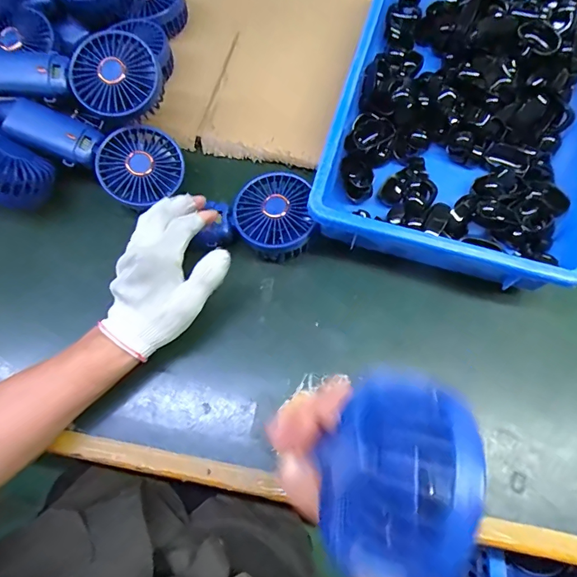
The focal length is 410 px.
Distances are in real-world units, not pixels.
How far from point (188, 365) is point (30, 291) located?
0.43 metres

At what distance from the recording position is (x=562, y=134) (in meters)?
0.43

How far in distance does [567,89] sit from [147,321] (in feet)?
1.58

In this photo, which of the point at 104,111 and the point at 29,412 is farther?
the point at 104,111

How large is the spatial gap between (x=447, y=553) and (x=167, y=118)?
495 mm

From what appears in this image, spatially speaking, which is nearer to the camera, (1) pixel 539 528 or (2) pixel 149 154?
(1) pixel 539 528

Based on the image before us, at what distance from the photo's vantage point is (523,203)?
405 millimetres

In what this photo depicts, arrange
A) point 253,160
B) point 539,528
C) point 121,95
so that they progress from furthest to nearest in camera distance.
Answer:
point 253,160 → point 121,95 → point 539,528

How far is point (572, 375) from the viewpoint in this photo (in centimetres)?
39.4

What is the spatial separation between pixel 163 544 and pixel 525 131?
561 mm

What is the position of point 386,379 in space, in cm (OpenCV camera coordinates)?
(4.5, 4.2, 19.0)

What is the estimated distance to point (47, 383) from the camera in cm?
34.7

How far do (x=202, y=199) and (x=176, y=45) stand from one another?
246 mm

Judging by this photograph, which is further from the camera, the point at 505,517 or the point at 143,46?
the point at 143,46

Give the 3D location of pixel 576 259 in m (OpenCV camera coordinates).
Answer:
(0.246, -0.024, 0.353)

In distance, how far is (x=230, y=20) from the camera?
0.54 meters

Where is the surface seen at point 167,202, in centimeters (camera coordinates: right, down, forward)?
(-11.6, -8.3, 39.7)

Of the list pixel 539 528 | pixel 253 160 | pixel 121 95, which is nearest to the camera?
pixel 539 528

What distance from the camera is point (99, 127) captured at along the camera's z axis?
1.457 ft

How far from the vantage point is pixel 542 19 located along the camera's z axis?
16.88 inches

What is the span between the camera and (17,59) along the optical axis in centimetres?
46.7

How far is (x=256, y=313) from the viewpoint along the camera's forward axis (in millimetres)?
413
